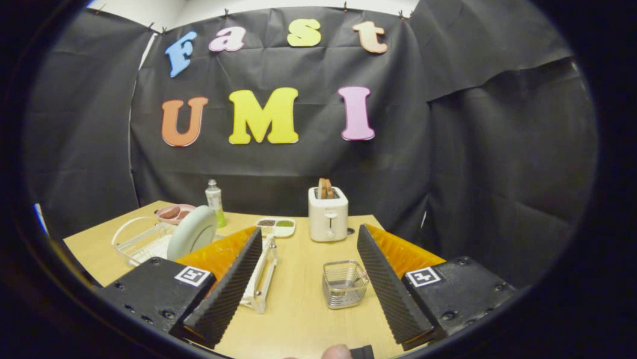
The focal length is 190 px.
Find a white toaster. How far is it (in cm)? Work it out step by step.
Pixel: (328, 210)
Edge pixels: (308, 214), (347, 213)
Span in the image = sqrt((347 - 308)**2 + (214 - 213)**2) = 39 px
Physical span ~ 12.3 cm
Distance from the camera = focal length * physical span / span in the image = 190 * 12.3 / 39 = 59.9 cm
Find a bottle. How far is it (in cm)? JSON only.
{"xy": [213, 192], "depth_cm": 66.6}
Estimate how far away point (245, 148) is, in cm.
91.4
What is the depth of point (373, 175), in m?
0.952
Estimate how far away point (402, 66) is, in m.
0.935
